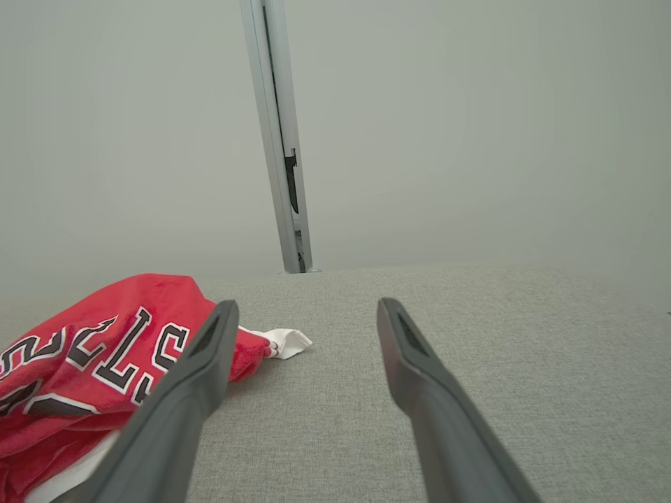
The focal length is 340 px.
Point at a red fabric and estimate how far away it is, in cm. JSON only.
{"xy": [47, 400], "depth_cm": 19.7}
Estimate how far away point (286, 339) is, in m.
0.30
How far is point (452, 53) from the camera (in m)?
0.59
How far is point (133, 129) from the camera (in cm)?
67.5
